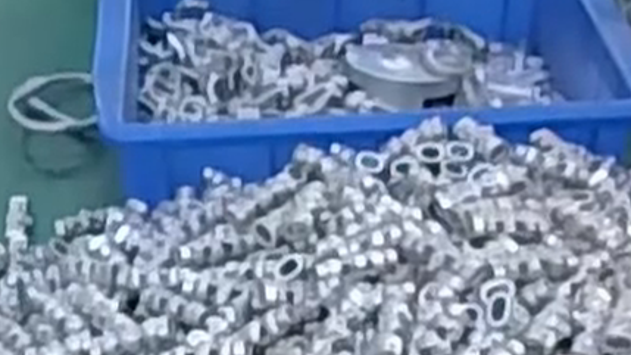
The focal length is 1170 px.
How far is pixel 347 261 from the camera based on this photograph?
40.3 cm

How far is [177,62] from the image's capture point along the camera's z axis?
1.940 feet

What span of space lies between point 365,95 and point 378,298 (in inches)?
8.11

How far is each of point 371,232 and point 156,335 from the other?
0.083m

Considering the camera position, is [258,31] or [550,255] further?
[258,31]

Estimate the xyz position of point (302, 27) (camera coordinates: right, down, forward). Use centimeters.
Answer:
(-0.7, -8.3, 64.8)

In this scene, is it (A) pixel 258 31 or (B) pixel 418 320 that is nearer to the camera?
(B) pixel 418 320

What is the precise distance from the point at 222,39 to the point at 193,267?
207 millimetres

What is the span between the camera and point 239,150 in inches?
19.73

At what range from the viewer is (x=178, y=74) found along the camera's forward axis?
0.588 m

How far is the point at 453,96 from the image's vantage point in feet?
1.932

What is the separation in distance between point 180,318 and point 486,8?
0.321 metres

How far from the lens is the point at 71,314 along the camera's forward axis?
42.2 centimetres

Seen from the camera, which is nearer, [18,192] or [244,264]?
[244,264]

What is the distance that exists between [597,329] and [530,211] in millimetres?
65

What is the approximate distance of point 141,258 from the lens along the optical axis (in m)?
0.447

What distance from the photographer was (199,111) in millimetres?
575

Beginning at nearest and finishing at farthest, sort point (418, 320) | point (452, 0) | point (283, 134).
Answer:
1. point (418, 320)
2. point (283, 134)
3. point (452, 0)

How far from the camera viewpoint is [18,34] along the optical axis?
0.686m

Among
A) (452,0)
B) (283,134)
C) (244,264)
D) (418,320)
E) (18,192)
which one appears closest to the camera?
(418,320)

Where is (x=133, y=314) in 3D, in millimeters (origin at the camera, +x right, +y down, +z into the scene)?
(-65, 49, 413)

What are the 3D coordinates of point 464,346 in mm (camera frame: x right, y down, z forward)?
(46, 52, 368)
